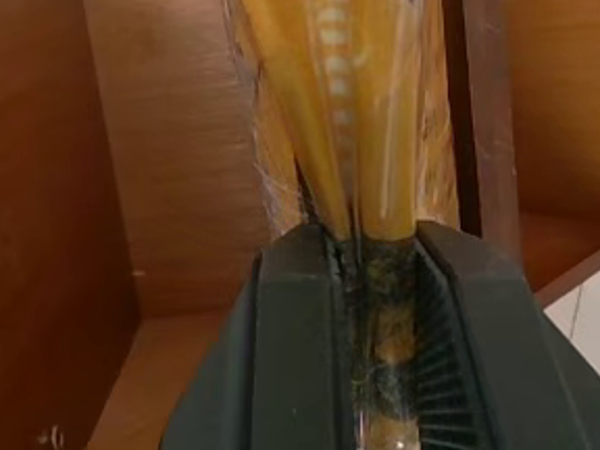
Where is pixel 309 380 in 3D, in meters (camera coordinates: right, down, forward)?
(0.001, 0.013, 0.067)

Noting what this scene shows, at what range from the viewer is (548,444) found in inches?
2.55

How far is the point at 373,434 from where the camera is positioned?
0.098 meters

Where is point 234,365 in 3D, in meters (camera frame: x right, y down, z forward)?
(-0.006, 0.012, 0.070)

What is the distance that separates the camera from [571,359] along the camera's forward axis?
7.3cm

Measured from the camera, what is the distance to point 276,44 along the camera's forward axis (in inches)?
3.12

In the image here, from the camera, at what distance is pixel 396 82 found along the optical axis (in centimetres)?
8.1

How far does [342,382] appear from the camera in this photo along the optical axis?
0.068 metres

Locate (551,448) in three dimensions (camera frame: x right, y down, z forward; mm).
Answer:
(19, 17, 65)

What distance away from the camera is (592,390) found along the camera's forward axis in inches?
2.76

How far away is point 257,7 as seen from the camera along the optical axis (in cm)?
7.9

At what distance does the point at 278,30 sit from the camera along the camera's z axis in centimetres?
7.8

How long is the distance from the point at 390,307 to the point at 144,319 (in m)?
0.268
